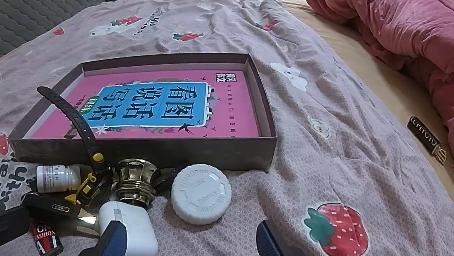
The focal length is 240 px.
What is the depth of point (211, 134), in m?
0.263
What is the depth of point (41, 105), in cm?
30.2
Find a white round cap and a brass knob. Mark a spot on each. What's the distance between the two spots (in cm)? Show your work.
White round cap: at (201, 199), depth ≈ 19.4 cm
Brass knob: at (136, 183), depth ≈ 20.7 cm
Gap across the image ≈ 5.6 cm
Depth gap = 20.7 - 19.4 = 1.3 cm
Distance = √(gap across the image² + depth gap²) = √(5.6² + 1.3²) = 5.7 cm
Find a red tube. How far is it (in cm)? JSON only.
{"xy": [47, 241], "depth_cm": 18.0}
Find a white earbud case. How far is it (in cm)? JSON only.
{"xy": [132, 233], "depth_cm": 17.4}
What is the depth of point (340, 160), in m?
0.247
